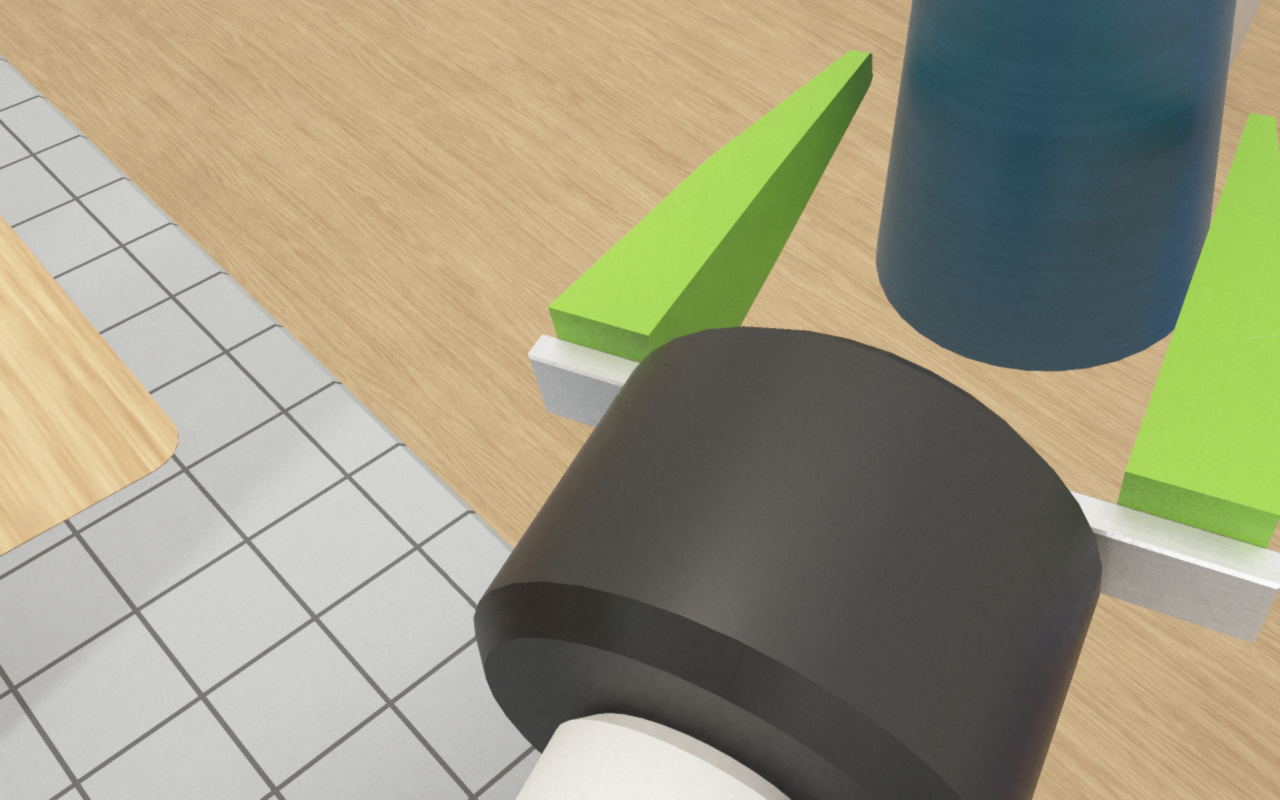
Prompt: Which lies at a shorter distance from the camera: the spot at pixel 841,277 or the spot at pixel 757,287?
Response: The spot at pixel 757,287

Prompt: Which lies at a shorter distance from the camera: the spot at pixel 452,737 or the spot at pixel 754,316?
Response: The spot at pixel 452,737

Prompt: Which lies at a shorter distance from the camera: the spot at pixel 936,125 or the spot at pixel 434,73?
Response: The spot at pixel 936,125

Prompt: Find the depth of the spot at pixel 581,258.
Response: 4.4 feet

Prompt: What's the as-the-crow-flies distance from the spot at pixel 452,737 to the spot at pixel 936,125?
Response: 0.5 feet

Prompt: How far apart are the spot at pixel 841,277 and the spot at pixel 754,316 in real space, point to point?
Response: 0.4 feet

